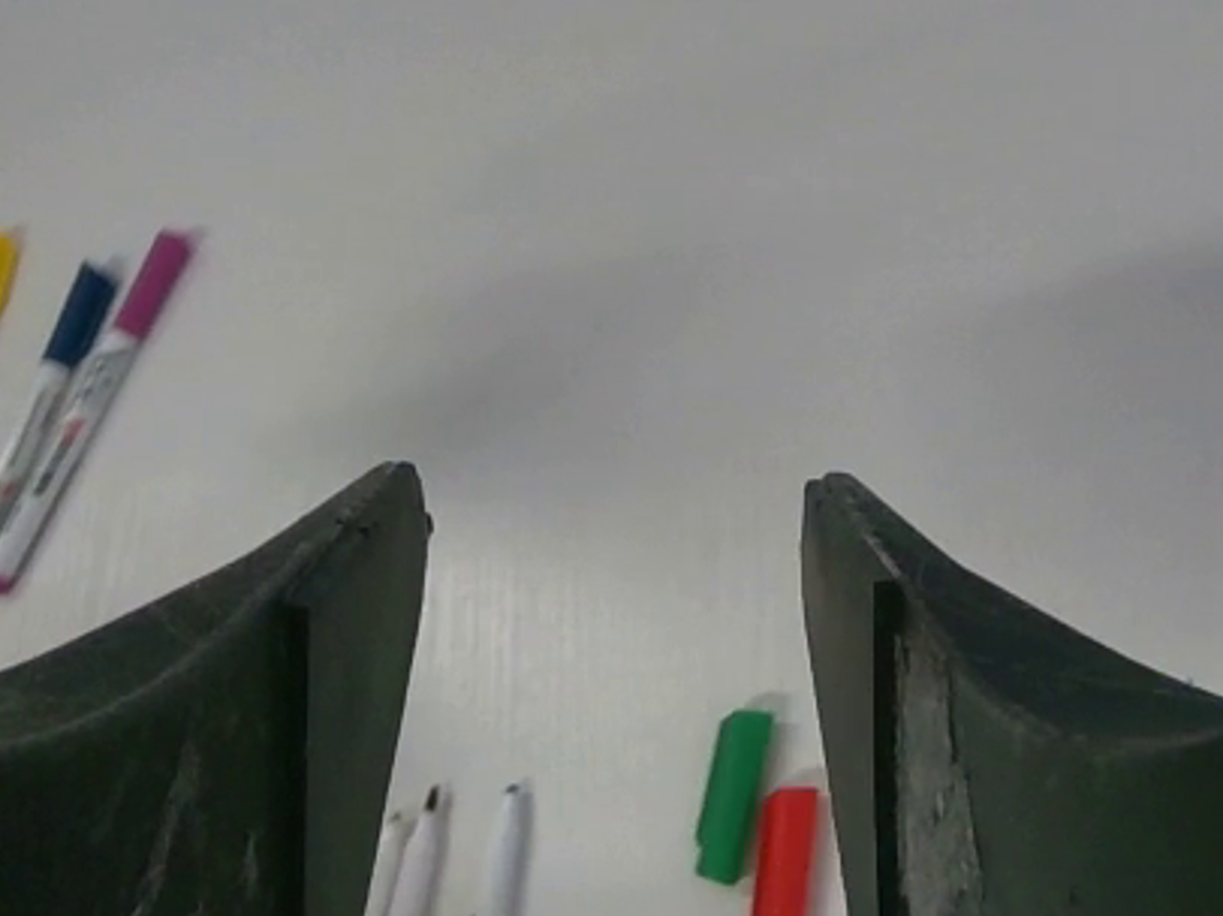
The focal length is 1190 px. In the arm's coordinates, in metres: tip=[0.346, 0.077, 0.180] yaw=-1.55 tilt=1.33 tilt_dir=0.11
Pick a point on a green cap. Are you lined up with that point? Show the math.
Green cap: at (733, 793)
Spot straight below the gripper: (891, 690)
Offset right in the picture ≈ -0.039 m
Offset up in the picture ≈ -0.023 m
Picture right, in the arm's axes = (cos(yaw), sin(yaw)) = (cos(-1.55), sin(-1.55)) = (0.021, -1.000)
Picture up, in the arm's axes = (-sin(yaw), cos(yaw)) = (1.000, 0.021)
Move = offset right × picture right + offset up × picture up = -0.039 × (0.021, -1.000) + (-0.023) × (1.000, 0.021) = (-0.024, 0.039) m
Goal = tip + move = (0.346, 0.077) + (-0.024, 0.039) = (0.322, 0.116) m
Length of the move = √((-0.024)² + 0.039²) = 0.046 m
Lined up (within 0.02 m)? 0.046 ≥ 0.02, so no
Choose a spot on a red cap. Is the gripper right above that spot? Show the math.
Red cap: at (778, 908)
Spot straight below the gripper: (891, 690)
Offset right in the picture ≈ -0.029 m
Offset up in the picture ≈ -0.049 m
Picture right, in the arm's axes = (cos(yaw), sin(yaw)) = (cos(-1.55), sin(-1.55)) = (0.021, -1.000)
Picture up, in the arm's axes = (-sin(yaw), cos(yaw)) = (1.000, 0.021)
Move = offset right × picture right + offset up × picture up = -0.029 × (0.021, -1.000) + (-0.049) × (1.000, 0.021) = (-0.050, 0.028) m
Goal = tip + move = (0.346, 0.077) + (-0.050, 0.028) = (0.296, 0.105) m
Length of the move = √((-0.050)² + 0.028²) = 0.057 m
Lined up (within 0.02 m)? 0.057 ≥ 0.02, so no
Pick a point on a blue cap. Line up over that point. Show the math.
Blue cap: at (88, 296)
Spot straight below the gripper: (891, 690)
Offset right in the picture ≈ -0.283 m
Offset up in the picture ≈ 0.156 m
Picture right, in the arm's axes = (cos(yaw), sin(yaw)) = (cos(-1.55), sin(-1.55)) = (0.021, -1.000)
Picture up, in the arm's axes = (-sin(yaw), cos(yaw)) = (1.000, 0.021)
Move = offset right × picture right + offset up × picture up = -0.283 × (0.021, -1.000) + 0.156 × (1.000, 0.021) = (0.150, 0.286) m
Goal = tip + move = (0.346, 0.077) + (0.150, 0.286) = (0.496, 0.363) m
Length of the move = √(0.150² + 0.286²) = 0.323 m
Lined up already (within 0.02 m)? 0.323 ≥ 0.02, so no
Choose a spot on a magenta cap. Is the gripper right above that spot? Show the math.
Magenta cap: at (164, 266)
Spot straight below the gripper: (891, 690)
Offset right in the picture ≈ -0.251 m
Offset up in the picture ≈ 0.163 m
Picture right, in the arm's axes = (cos(yaw), sin(yaw)) = (cos(-1.55), sin(-1.55)) = (0.021, -1.000)
Picture up, in the arm's axes = (-sin(yaw), cos(yaw)) = (1.000, 0.021)
Move = offset right × picture right + offset up × picture up = -0.251 × (0.021, -1.000) + 0.163 × (1.000, 0.021) = (0.158, 0.254) m
Goal = tip + move = (0.346, 0.077) + (0.158, 0.254) = (0.504, 0.331) m
Length of the move = √(0.158² + 0.254²) = 0.299 m
Lined up (within 0.02 m)? 0.299 ≥ 0.02, so no
